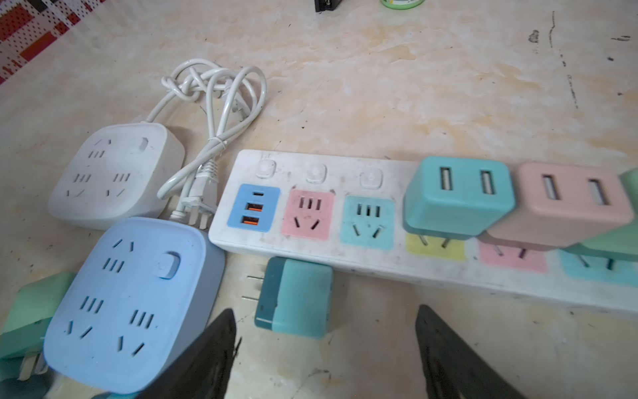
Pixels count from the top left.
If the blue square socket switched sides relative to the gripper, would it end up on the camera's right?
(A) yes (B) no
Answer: (A) yes
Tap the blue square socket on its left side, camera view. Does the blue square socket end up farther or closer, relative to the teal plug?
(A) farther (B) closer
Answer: (B) closer
